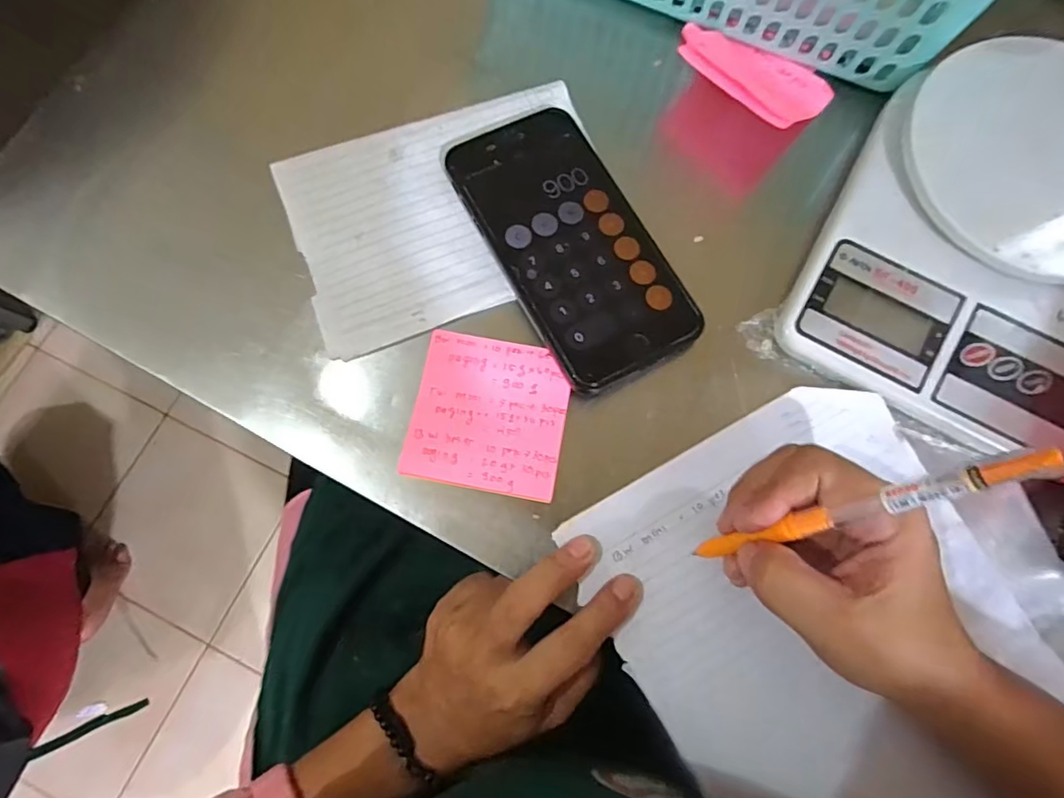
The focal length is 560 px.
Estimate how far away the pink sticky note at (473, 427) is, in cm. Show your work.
Edges: (415, 400), (564, 429)
Actual size parallel to the image plane ~ 7.6 cm
Size in pixels = sqrt((564 - 415)**2 + (429 - 400)**2) = 152 px
Depth = focal length * actual size / size in pixels = 560 * 7.6 / 152 = 28.0 cm
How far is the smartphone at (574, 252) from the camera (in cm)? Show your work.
Edges: (493, 128), (647, 370)
Actual size parallel to the image plane ~ 15.4 cm
Size in pixels = sqrt((647 - 493)**2 + (370 - 128)**2) = 287 px
Depth = focal length * actual size / size in pixels = 560 * 15.4 / 287 = 30.0 cm
